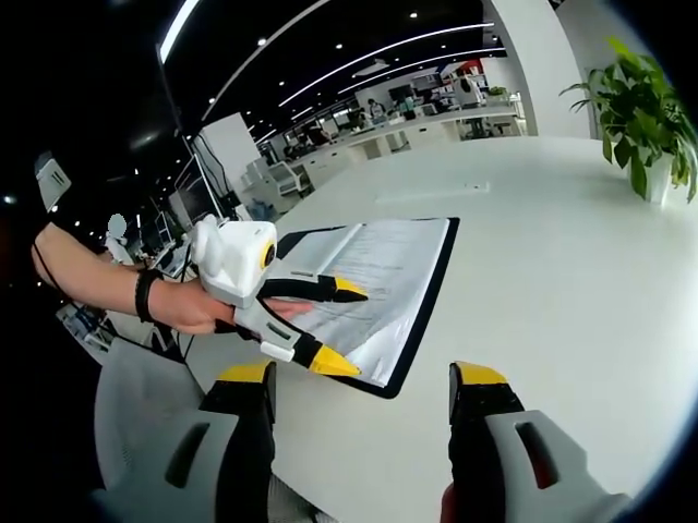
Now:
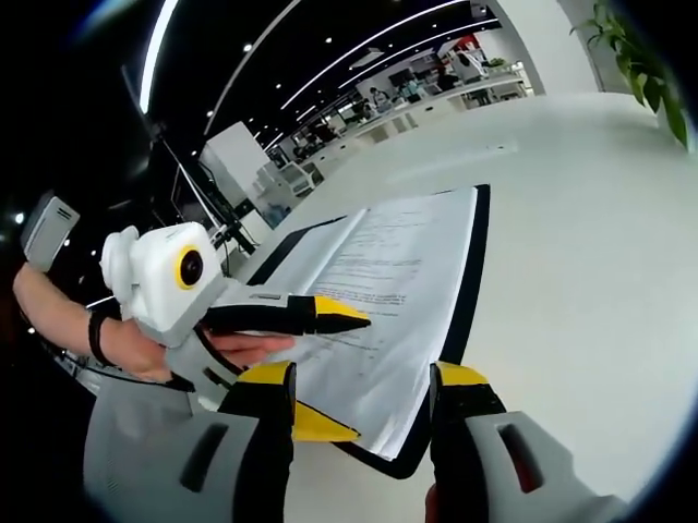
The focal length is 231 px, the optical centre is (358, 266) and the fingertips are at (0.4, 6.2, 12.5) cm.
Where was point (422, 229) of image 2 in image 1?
[405, 246]
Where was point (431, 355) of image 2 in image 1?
[405, 325]
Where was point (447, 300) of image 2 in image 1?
[418, 295]
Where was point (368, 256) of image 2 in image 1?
[363, 260]
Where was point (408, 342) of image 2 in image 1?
[391, 315]
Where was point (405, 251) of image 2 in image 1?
[391, 260]
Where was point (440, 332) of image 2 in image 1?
[412, 313]
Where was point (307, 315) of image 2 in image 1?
[330, 289]
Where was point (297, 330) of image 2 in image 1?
[320, 299]
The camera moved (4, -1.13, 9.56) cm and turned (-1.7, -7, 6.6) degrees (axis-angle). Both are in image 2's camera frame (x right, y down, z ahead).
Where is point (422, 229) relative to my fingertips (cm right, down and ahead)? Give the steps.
Match in image 1: (405, 246)
Lens distortion: too large to triangulate
Estimated depth ≈ 25.5 cm
Right of the camera ≈ 7.4 cm
Down from the camera ≈ -4.3 cm
From the fingertips = (right, down, depth) - fingertips = (7.4, -4.3, 25.5) - (0.4, 6.2, 12.5) = (7.0, -10.5, 13.0) cm
If I closed now, would that point be between the fingertips? no
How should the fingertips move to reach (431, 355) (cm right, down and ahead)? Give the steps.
Match in image 1: (405, 325)
Lens distortion: too large to triangulate
Estimated depth ≈ 13.8 cm
Right of the camera ≈ 4.8 cm
Down from the camera ≈ 5.9 cm
From the fingertips = (right, down, depth) - fingertips = (4.8, 5.9, 13.8) - (0.4, 6.2, 12.5) = (4.4, -0.3, 1.3) cm
If I closed now, would that point be between the fingertips? maybe
